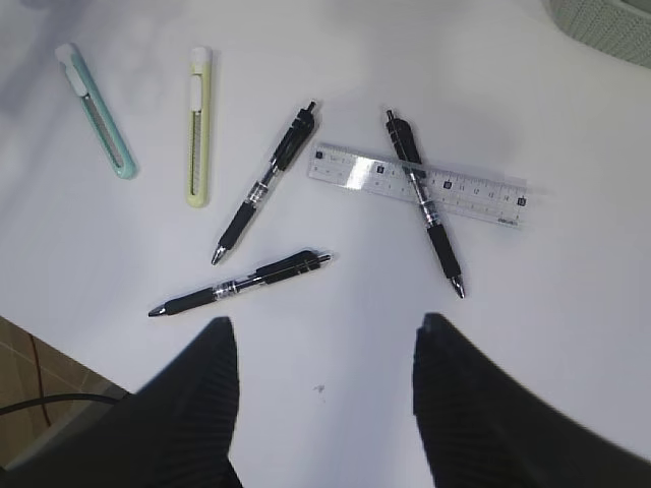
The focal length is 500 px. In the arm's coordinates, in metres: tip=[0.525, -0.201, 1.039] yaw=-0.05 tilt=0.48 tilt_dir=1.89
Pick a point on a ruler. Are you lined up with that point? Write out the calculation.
Ruler: pixel (495, 200)
Spot straight below the gripper: (380, 265)
Error right in the picture ≈ 0.083 m
Error up in the picture ≈ 0.047 m
Picture right, in the arm's axes = (cos(yaw), sin(yaw)) = (cos(-0.05), sin(-0.05)) = (0.999, -0.050)
Picture up, in the arm's axes = (-sin(yaw), cos(yaw)) = (0.050, 0.999)
Move = error right × picture right + error up × picture up = 0.083 × (0.999, -0.050) + 0.047 × (0.050, 0.999) = (0.085, 0.043) m
Target = tip + move = (0.525, -0.201) + (0.085, 0.043) = (0.610, -0.158) m
Distance to move = √(0.085² + 0.043²) = 0.095 m
Lined up (within 0.02 m)? 0.095 ≥ 0.02, so no
